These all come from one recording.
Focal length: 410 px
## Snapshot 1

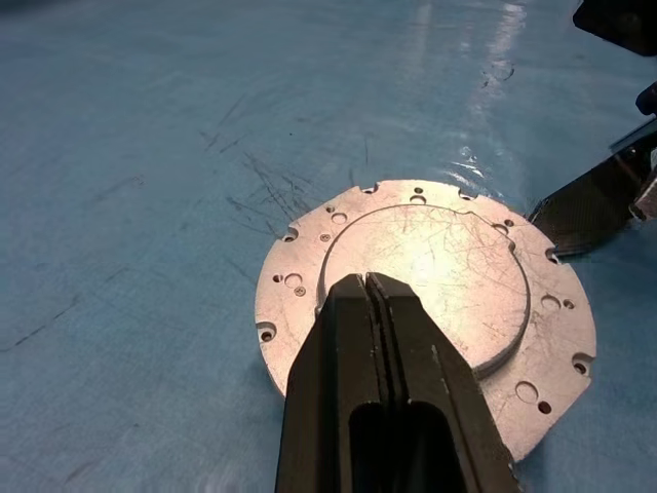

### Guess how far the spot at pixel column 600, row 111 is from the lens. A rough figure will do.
11 inches.

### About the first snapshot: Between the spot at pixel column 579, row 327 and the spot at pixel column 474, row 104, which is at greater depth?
The spot at pixel column 474, row 104.

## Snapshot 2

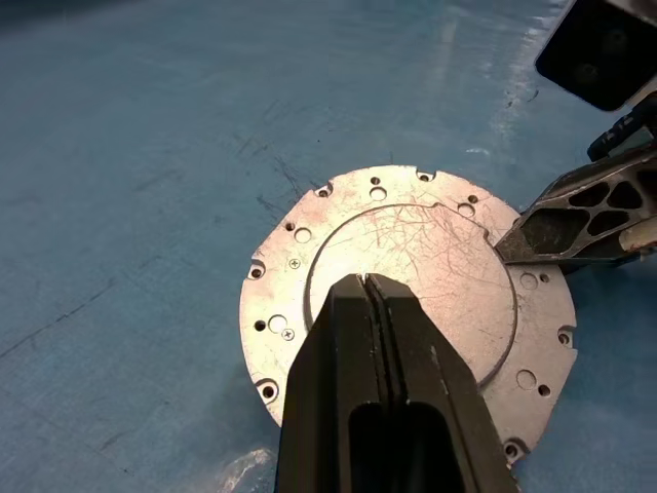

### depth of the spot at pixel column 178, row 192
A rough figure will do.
9 inches.

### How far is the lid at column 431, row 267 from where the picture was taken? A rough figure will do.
4 inches.

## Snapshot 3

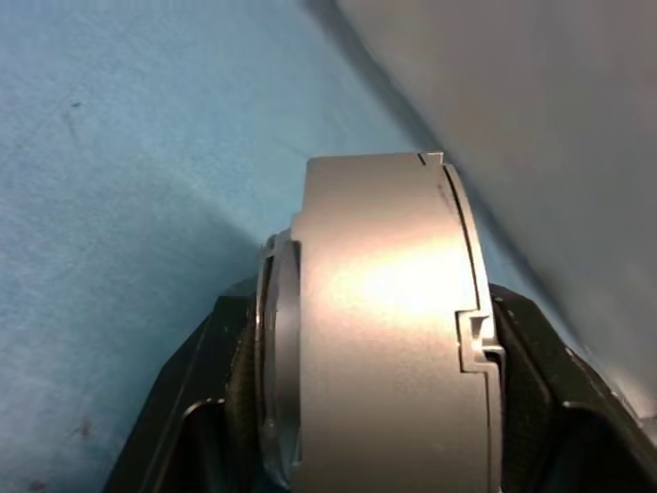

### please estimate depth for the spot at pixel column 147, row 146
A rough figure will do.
6 inches.

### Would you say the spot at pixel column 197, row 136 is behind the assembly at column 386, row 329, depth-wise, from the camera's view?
Yes.

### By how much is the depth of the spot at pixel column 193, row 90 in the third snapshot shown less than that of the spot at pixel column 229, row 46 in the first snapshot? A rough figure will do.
7 inches.

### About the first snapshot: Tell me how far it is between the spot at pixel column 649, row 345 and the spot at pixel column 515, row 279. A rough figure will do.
3 inches.

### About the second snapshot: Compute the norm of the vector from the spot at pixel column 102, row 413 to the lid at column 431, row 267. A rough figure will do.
4 inches.

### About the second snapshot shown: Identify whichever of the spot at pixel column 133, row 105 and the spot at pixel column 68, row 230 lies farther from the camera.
The spot at pixel column 133, row 105.

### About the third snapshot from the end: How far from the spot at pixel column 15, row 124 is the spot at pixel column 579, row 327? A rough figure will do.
13 inches.

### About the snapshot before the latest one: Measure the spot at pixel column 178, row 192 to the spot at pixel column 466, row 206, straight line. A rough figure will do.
6 inches.

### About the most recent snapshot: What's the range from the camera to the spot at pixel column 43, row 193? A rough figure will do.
4 inches.

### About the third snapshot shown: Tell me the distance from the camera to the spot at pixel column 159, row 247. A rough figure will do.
5 inches.

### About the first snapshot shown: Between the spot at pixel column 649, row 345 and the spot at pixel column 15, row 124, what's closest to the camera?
The spot at pixel column 649, row 345.

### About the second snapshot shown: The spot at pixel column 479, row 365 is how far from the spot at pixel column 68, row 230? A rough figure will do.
7 inches.

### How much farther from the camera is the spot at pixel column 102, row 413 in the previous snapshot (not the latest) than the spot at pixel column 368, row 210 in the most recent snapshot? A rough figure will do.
2 inches.

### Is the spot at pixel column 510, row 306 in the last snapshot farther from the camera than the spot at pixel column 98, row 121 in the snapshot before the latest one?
No.

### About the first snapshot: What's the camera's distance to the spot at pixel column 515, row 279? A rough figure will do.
4 inches.

